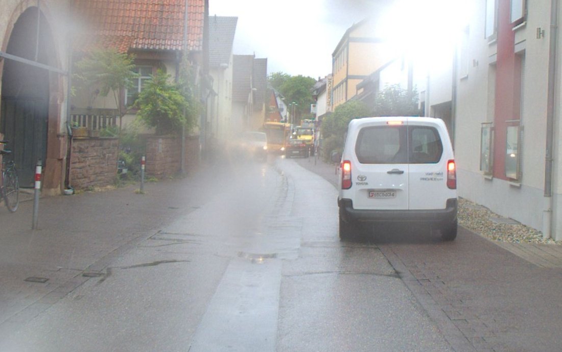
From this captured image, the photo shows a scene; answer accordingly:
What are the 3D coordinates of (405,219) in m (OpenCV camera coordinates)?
(1.79, 0.60, 11.89)

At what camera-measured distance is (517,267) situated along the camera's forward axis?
963 centimetres

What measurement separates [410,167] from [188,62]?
1698 cm

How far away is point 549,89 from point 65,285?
29.2 ft

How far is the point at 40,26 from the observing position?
699 inches

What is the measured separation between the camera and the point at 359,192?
11942mm

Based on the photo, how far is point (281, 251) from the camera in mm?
11568

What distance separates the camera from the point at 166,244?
37.2 feet

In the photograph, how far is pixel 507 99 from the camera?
16.7 meters

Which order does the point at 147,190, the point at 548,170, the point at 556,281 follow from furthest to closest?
the point at 147,190, the point at 548,170, the point at 556,281

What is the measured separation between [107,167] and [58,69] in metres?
3.95

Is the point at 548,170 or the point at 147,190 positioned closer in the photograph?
the point at 548,170

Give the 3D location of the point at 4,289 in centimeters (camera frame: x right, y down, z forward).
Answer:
(-255, 99, 771)

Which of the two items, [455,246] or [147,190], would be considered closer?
[455,246]

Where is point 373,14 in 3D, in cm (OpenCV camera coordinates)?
(716, -1186, 6321)

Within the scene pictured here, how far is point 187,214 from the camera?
15.7 meters

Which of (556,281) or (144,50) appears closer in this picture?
(556,281)

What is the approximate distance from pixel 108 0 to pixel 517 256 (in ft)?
74.6

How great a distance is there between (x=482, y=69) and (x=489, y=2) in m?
1.63

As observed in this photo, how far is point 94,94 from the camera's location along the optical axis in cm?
2782

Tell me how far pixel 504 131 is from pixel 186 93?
13367 mm

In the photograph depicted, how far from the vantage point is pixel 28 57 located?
18.4 m

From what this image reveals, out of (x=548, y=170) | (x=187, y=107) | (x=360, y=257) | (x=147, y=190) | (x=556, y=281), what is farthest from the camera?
(x=187, y=107)
